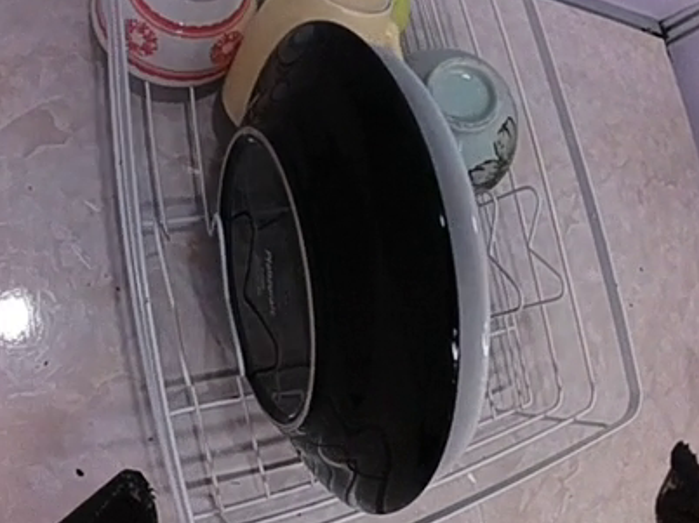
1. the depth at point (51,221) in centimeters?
33.4
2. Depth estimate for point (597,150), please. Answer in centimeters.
60.3
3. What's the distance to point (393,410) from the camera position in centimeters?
20.2
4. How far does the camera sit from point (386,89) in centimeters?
19.7
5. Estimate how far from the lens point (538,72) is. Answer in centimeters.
58.0
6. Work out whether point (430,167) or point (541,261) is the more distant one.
point (541,261)
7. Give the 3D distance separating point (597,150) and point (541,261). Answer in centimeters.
16.7
